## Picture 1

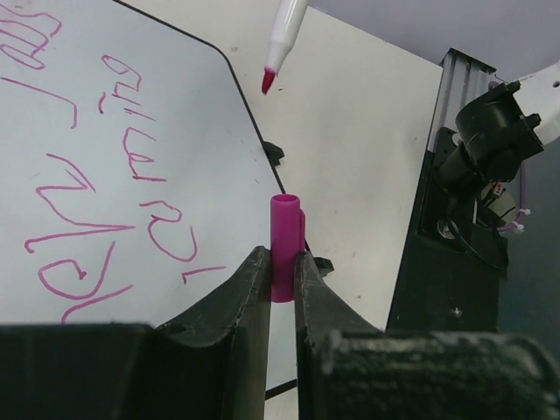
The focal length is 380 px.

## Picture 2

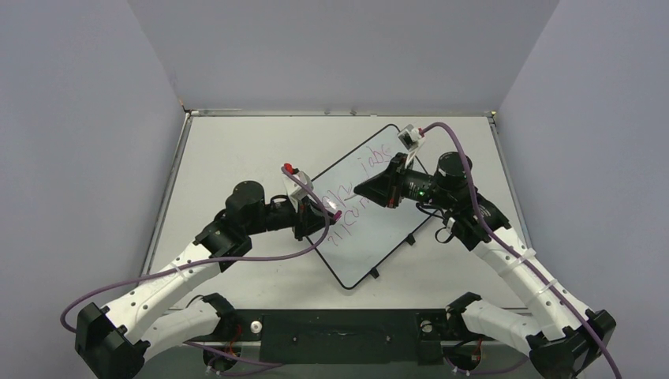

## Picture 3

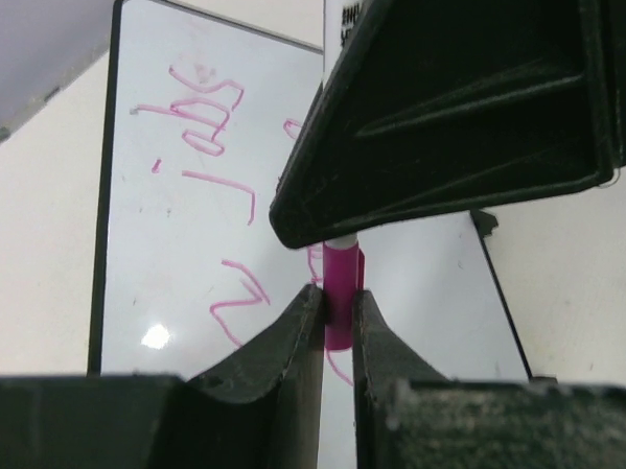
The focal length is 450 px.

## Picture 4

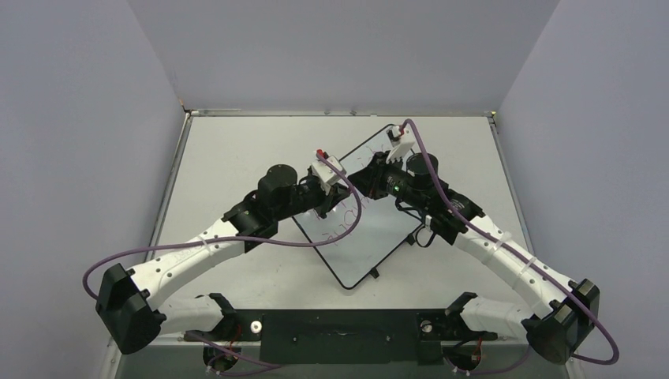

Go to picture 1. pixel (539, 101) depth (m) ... 0.370
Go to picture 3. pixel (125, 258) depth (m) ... 0.252
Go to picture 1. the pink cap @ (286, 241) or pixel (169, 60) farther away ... pixel (169, 60)
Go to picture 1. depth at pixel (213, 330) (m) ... 0.073
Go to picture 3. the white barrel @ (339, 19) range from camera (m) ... 0.101
